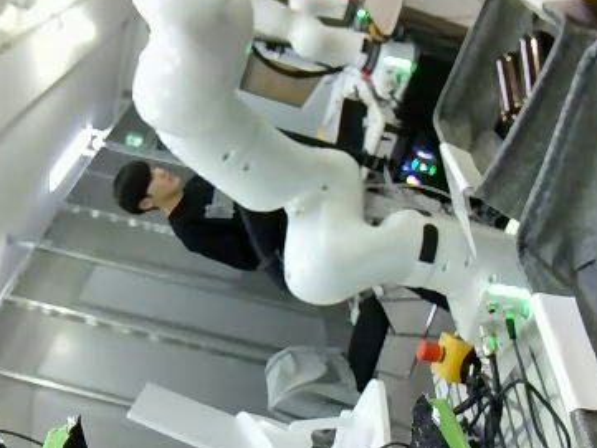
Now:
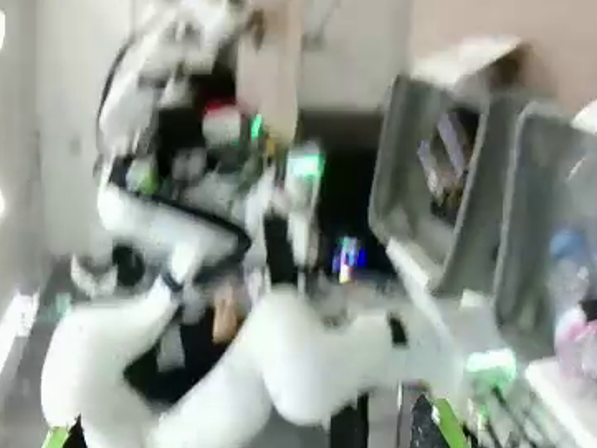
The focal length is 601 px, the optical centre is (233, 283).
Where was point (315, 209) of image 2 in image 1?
[397, 104]
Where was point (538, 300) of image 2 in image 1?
[565, 235]
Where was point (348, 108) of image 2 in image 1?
[453, 16]
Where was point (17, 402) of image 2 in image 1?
[66, 218]
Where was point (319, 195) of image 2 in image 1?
[405, 93]
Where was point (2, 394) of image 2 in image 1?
[53, 210]
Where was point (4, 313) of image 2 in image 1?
[71, 134]
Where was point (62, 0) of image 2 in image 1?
out of view
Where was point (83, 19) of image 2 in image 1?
out of view
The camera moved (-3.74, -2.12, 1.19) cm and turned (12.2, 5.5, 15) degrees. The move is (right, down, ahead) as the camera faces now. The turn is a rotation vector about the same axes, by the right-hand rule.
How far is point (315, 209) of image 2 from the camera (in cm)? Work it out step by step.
Match in image 1: (397, 104)
Lens distortion: too large to triangulate
Depth by eye ≈ 185.7 cm
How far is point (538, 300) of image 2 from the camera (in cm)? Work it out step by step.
Match in image 1: (565, 235)
Lens distortion: too large to triangulate
Depth by eye ≈ 51.1 cm
